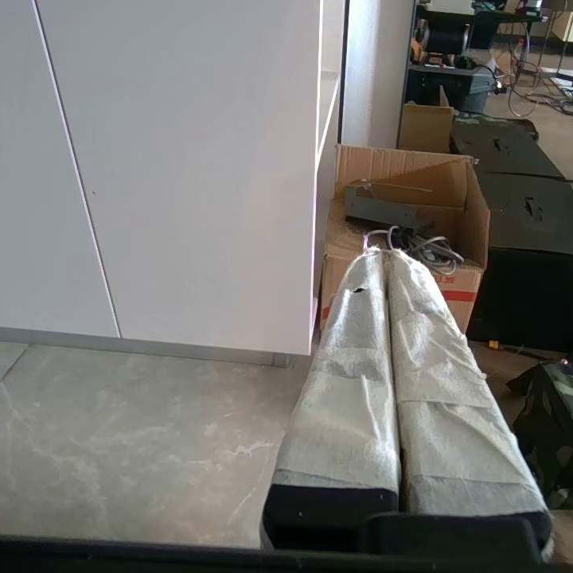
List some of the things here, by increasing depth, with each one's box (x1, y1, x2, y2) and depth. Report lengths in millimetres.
- white cabinet: [38, 0, 337, 354]; 690 mm
- gray cable: [388, 232, 465, 275]; 973 mm
- cardboard box: [320, 146, 489, 332]; 1134 mm
- cardboard box: [398, 87, 454, 154]; 1255 mm
- black box: [451, 117, 564, 180]; 1278 mm

